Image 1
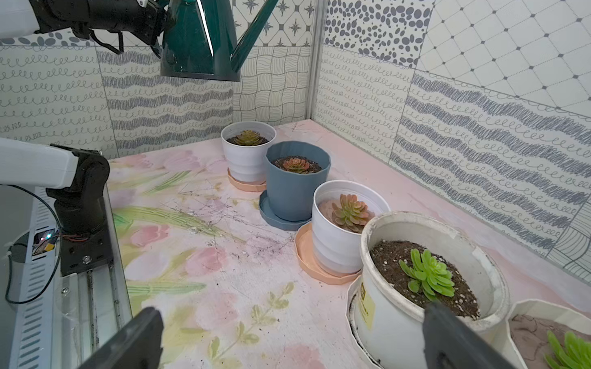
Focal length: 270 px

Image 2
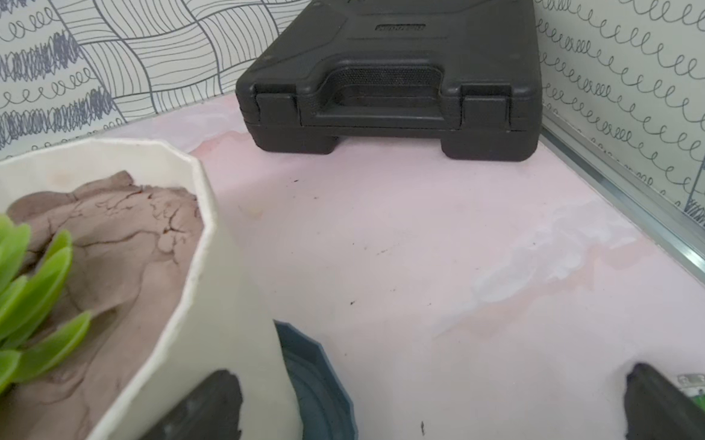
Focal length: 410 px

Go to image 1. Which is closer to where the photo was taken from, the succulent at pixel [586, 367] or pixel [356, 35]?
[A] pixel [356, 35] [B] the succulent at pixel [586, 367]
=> [B] the succulent at pixel [586, 367]
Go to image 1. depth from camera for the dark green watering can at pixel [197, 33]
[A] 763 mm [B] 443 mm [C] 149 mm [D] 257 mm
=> [B] 443 mm
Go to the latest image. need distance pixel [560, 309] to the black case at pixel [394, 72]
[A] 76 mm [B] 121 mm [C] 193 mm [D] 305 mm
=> [C] 193 mm
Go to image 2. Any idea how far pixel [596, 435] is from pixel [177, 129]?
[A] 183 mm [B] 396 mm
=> [B] 396 mm
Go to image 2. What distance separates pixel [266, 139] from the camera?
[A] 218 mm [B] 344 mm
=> [B] 344 mm
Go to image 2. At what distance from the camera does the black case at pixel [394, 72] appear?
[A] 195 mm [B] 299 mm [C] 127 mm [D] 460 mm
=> [B] 299 mm
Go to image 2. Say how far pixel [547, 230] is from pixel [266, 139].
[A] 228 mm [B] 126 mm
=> [A] 228 mm
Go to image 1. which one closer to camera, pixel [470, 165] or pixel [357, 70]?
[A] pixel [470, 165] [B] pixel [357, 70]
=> [A] pixel [470, 165]
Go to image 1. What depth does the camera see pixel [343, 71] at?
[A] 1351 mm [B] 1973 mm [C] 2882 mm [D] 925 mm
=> [D] 925 mm
